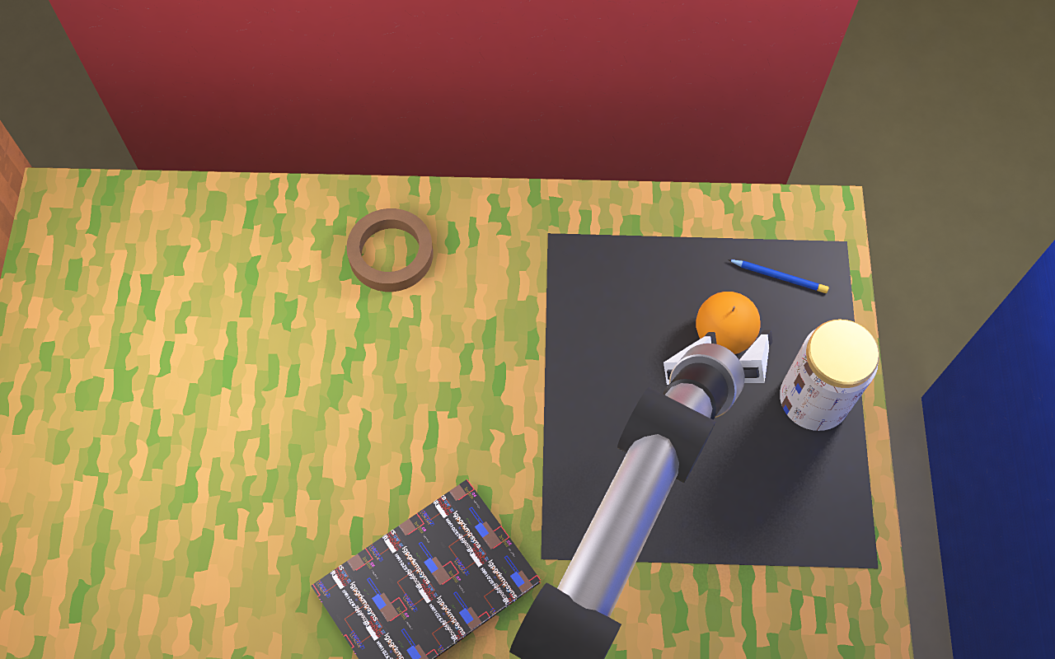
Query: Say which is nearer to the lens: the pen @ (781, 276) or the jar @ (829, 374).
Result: the jar
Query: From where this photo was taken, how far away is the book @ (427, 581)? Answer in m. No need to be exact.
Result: 1.4 metres
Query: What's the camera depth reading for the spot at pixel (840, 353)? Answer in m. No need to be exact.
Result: 1.3 metres
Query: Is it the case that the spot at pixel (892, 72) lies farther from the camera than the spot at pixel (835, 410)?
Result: yes
